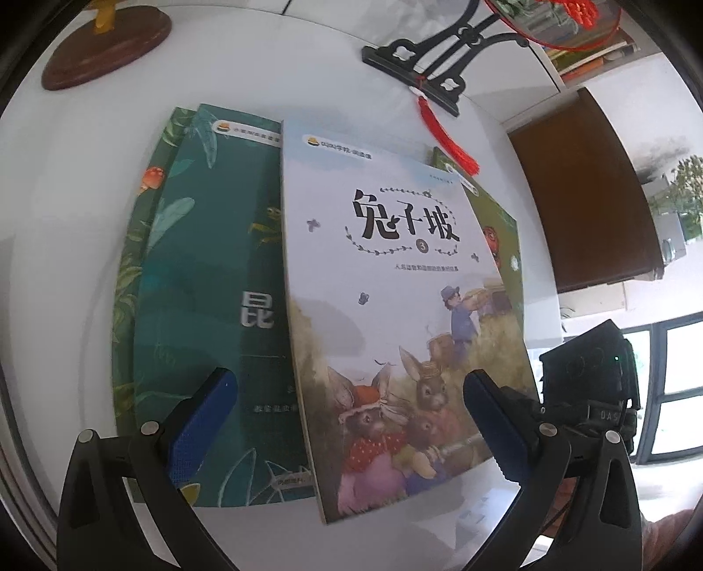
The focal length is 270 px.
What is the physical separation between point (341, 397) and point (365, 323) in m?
0.039

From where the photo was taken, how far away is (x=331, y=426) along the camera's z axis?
4.33 inches

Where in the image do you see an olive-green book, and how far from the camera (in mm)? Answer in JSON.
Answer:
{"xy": [501, 229], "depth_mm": 279}

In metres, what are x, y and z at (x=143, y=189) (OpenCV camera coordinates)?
(-0.105, -0.053, 0.101)

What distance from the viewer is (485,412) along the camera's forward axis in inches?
3.35

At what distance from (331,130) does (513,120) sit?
1.634ft

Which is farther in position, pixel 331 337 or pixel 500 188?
pixel 500 188

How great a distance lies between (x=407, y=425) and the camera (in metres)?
0.123

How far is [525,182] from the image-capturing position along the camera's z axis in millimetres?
409

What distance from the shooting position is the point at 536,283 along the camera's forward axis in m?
0.331

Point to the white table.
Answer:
[66, 245]

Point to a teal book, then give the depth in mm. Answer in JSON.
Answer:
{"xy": [211, 272], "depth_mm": 115}

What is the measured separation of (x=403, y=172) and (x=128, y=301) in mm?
193

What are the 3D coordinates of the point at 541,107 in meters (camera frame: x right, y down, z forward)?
(0.401, -0.384, 0.351)

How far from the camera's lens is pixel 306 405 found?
0.110 meters

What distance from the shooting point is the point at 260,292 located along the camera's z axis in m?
0.127

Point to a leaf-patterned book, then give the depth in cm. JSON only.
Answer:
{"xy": [131, 263], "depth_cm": 9.4}

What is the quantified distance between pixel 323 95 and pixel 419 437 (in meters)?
0.254

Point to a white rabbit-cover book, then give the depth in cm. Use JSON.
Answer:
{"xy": [387, 281], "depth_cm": 15.0}

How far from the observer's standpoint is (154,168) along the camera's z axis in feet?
0.342

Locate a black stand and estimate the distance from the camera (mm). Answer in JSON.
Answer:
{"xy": [421, 66], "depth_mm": 241}

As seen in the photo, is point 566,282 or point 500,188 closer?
point 500,188

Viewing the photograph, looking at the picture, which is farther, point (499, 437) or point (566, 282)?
point (566, 282)
